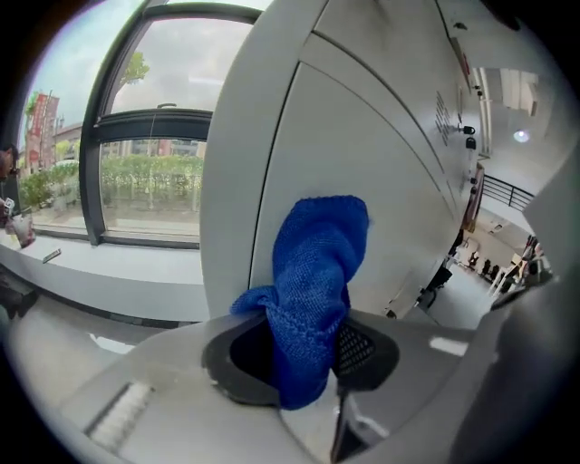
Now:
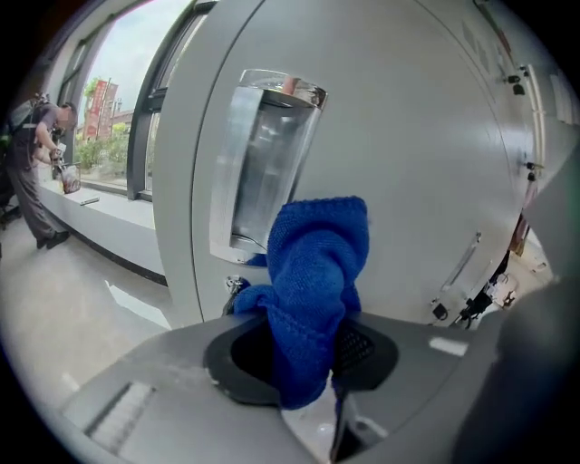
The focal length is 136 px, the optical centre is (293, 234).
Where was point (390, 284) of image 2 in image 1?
hidden
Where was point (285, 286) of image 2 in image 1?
on the gripper
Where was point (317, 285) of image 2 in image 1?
moved
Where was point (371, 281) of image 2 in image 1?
hidden
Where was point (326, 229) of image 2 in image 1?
moved
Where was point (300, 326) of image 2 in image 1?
on the gripper
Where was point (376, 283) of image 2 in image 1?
hidden
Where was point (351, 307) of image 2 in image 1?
on the gripper
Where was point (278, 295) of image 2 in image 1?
on the gripper
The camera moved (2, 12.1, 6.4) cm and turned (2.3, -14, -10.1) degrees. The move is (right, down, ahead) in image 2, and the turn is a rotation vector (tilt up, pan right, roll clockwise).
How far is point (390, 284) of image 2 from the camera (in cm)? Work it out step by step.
In image 1: hidden, so can't triangulate
Estimated depth ≈ 12.0 cm
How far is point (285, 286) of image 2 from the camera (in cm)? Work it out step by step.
In image 1: it moves with the camera, so can't triangulate
Estimated depth ≈ 7.6 cm
